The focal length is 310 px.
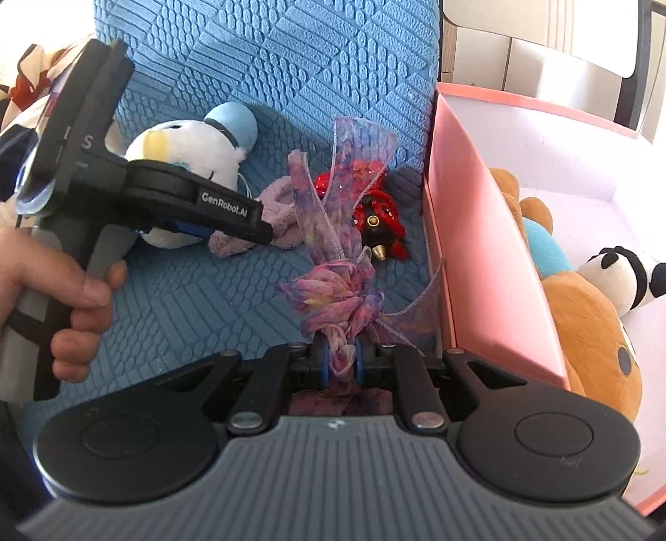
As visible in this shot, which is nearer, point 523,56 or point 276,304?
point 276,304

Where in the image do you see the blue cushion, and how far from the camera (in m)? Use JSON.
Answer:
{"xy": [175, 308], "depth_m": 0.239}

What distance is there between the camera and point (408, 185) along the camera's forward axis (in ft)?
0.953

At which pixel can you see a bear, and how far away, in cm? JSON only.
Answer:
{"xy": [583, 333], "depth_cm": 10.0}

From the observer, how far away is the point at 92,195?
105 millimetres

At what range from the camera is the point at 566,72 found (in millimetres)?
521

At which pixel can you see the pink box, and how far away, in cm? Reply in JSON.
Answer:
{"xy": [479, 250], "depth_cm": 14.9}

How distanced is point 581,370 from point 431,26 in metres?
0.251

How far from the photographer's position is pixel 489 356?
12.3 cm

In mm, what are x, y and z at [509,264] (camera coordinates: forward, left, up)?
(112, -72, -3)

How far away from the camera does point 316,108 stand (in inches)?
10.53

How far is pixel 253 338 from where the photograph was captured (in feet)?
0.722

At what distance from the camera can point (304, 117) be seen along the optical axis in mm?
278

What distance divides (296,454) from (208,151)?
26.1cm

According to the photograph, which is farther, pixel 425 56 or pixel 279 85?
pixel 279 85

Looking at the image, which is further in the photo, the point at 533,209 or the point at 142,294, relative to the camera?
the point at 142,294

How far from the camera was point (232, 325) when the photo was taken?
0.228 m

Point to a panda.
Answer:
[624,275]

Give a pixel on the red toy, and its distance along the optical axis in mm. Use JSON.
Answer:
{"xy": [377, 217], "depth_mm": 237}

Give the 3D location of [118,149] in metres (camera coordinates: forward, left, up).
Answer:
(0.292, 0.275, 0.137)

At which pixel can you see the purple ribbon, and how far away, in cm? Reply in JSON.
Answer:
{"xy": [333, 287], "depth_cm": 13.3}

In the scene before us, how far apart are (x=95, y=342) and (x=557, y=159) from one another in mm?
460

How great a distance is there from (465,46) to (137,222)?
1.176 metres
